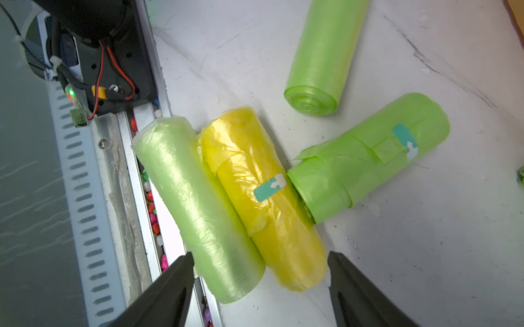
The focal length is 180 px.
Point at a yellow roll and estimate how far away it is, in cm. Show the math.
Pixel: (239, 153)
Edges: (219, 117), (316, 284)
Span in pixels = √((316 − 219)² + (284 − 117)²) = 193 px
True span ≈ 13.7 cm
Distance from the camera = focal length × true span ÷ span in pixels = 180 × 13.7 ÷ 193 = 12.8 cm
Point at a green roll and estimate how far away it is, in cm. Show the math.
Pixel: (344, 166)
Edges: (299, 193), (445, 114)
Span in pixels = √((445 − 299)² + (193 − 114)²) = 166 px
True span ≈ 12.5 cm
Distance from the camera = focal length × true span ÷ span in pixels = 180 × 12.5 ÷ 166 = 13.6 cm
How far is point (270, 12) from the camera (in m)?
0.203
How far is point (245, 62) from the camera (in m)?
0.199
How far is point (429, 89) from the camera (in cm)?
18.9
